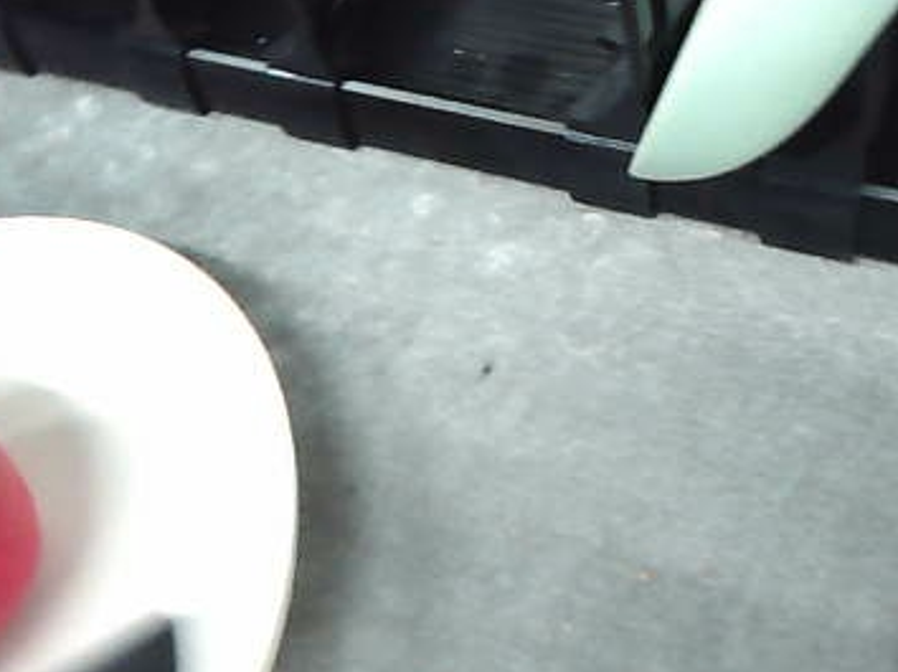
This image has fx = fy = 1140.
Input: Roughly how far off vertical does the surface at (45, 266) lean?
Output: 36 deg.
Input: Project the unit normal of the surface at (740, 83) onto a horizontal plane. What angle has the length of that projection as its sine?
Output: 76 deg.
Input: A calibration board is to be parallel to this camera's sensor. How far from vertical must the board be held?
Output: 55 deg.
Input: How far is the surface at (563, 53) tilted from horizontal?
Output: 0 deg.
